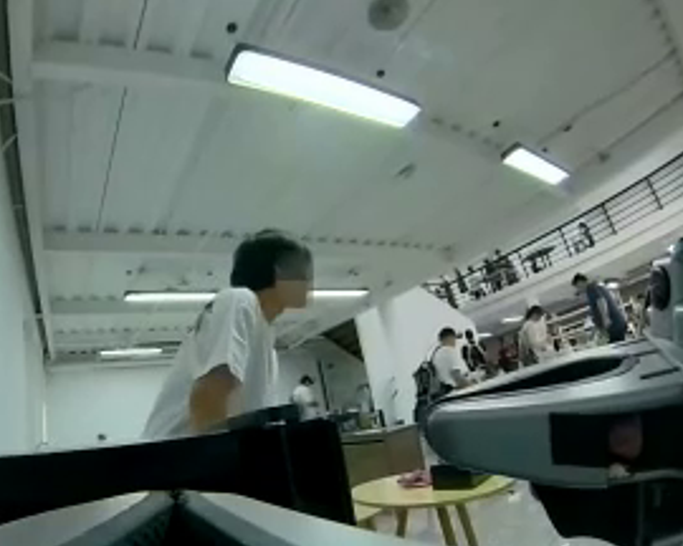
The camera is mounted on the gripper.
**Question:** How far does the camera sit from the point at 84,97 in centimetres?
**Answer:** 204 centimeters

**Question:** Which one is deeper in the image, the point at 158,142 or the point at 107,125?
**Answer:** the point at 158,142

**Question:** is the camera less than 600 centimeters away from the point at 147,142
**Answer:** yes

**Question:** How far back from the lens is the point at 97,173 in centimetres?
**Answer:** 269 centimeters

